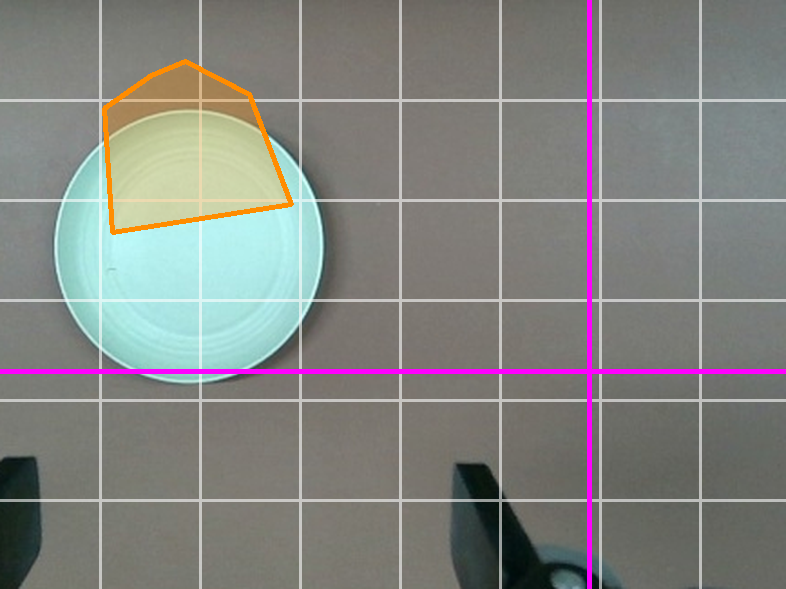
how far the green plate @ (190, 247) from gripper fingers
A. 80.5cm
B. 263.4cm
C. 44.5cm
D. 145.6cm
C.
